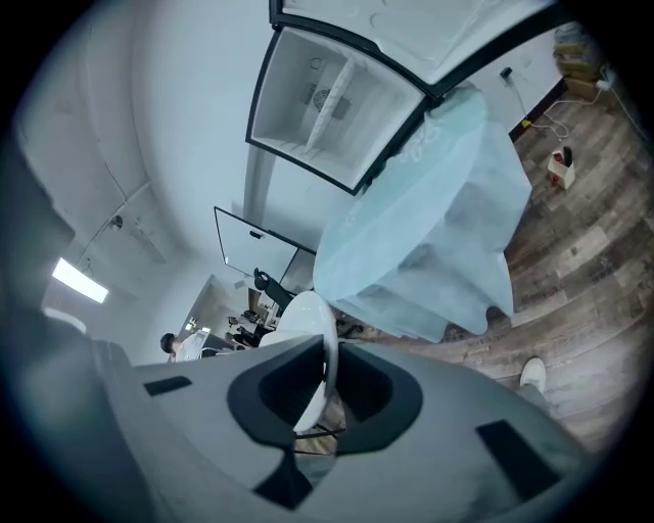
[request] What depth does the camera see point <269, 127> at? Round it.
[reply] I'd say 45cm.
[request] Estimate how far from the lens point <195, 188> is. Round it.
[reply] Maybe 123cm.
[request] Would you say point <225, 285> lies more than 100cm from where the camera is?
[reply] yes
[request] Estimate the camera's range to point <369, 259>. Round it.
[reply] Maybe 31cm.
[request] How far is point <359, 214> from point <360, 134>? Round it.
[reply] Estimated: 36cm.
